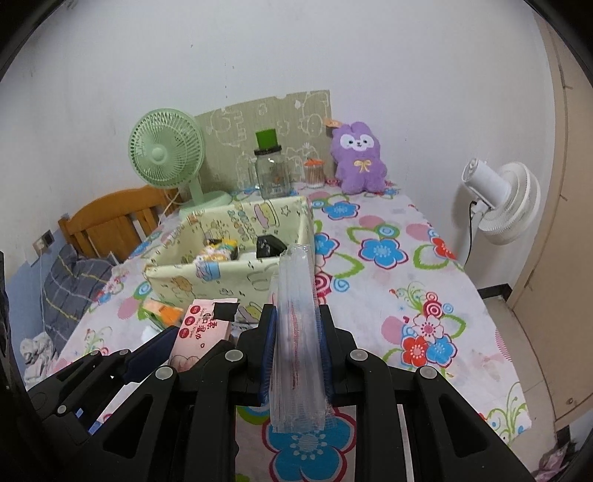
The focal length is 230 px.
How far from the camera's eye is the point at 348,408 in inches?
6.73

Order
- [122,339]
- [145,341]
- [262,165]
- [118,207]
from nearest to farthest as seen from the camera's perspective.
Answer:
[145,341] → [122,339] → [262,165] → [118,207]

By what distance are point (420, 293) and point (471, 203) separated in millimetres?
502

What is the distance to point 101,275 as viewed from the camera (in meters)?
0.747

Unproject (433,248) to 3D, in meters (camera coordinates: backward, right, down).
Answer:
(-0.334, 0.233, -0.010)

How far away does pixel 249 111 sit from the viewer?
575 mm

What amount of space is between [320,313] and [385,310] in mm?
185

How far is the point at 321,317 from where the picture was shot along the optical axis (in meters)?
0.103

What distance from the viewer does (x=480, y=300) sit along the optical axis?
0.229 m

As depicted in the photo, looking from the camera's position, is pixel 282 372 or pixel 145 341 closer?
pixel 282 372

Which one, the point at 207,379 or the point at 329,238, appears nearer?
the point at 207,379

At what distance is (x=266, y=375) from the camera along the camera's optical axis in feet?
0.238

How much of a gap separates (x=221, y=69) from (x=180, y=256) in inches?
23.15

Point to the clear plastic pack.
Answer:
[296, 333]

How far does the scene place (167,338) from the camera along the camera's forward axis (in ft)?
0.425

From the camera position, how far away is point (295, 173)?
2.254ft

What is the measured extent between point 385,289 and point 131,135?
0.653 meters

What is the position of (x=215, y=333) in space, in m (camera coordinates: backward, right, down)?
(-0.132, -0.050, 0.050)
